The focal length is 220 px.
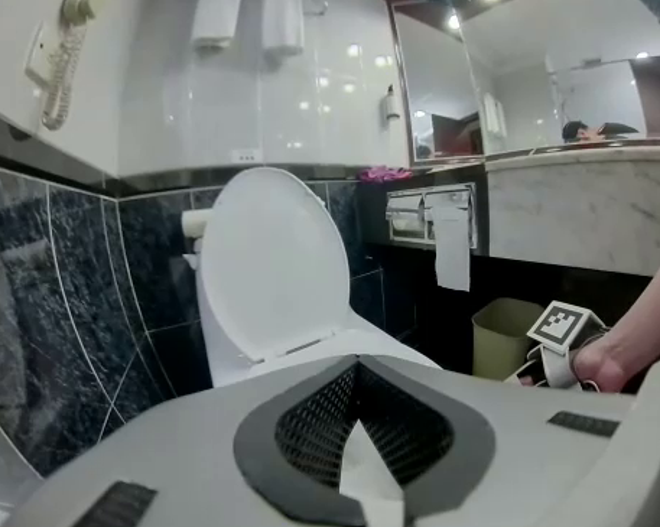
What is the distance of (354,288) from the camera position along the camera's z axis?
929 millimetres

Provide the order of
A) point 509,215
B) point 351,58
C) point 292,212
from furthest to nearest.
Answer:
point 351,58
point 292,212
point 509,215

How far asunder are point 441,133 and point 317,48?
0.709 meters

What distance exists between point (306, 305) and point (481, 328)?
54.6 cm

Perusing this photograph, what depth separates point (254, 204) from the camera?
1.665ft

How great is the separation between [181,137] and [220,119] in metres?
0.135

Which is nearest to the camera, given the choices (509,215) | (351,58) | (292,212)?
(509,215)

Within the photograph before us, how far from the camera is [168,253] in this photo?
594 millimetres

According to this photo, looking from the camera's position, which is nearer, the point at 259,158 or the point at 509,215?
the point at 509,215

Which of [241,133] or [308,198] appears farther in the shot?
[241,133]

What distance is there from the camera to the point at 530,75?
1.847 feet

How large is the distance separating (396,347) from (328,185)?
613 millimetres

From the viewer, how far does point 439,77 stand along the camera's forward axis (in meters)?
0.810

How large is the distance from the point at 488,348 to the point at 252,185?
84.1cm

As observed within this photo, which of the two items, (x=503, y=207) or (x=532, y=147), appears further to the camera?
(x=532, y=147)

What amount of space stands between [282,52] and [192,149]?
44.3 centimetres

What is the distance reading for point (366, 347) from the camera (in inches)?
18.57

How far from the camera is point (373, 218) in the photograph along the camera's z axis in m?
0.799

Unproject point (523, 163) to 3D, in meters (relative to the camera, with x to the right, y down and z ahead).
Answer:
(0.389, -0.199, 0.313)

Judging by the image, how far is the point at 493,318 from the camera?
71.7 centimetres

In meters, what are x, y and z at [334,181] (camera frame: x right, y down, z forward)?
(0.012, -0.317, 0.805)

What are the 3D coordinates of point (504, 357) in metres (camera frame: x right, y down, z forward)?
(0.536, 0.311, 0.535)

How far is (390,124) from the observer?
883mm
